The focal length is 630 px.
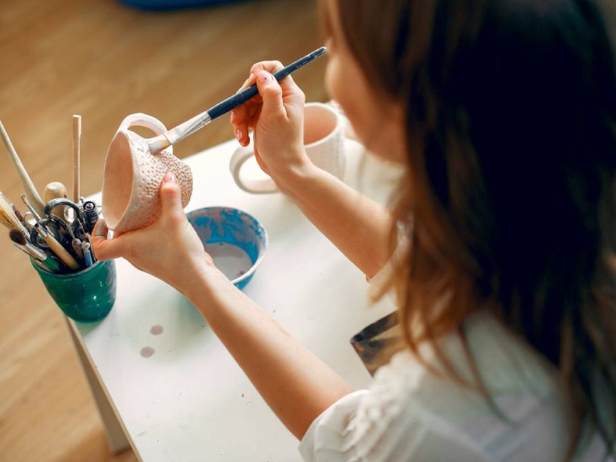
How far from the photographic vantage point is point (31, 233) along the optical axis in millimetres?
640

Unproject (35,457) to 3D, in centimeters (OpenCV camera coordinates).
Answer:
(-49, 41, 115)

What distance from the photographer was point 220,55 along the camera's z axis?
1.85 metres

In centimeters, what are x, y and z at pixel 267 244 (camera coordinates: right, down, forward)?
(-5, 2, 73)

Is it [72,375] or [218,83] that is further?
[218,83]

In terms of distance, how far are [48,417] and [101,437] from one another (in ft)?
0.39

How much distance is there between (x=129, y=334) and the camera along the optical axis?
2.28 ft

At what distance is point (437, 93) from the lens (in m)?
0.40

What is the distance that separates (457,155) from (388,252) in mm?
202

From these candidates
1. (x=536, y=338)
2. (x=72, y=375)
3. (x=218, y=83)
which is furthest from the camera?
(x=218, y=83)

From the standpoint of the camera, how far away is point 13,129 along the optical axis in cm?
171

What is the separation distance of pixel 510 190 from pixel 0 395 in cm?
114

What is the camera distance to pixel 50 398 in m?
1.24

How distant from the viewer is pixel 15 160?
67 centimetres

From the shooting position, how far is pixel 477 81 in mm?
387

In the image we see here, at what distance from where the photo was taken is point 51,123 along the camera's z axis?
5.64 feet

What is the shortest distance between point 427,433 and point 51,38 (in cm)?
185

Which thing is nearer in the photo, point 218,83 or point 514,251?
point 514,251

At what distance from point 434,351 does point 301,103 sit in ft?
1.14

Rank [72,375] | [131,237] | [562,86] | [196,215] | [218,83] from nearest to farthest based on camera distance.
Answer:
1. [562,86]
2. [131,237]
3. [196,215]
4. [72,375]
5. [218,83]

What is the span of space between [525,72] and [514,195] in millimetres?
83

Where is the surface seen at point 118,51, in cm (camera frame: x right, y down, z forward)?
(-56, -53, 188)

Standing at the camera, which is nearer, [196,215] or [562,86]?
[562,86]
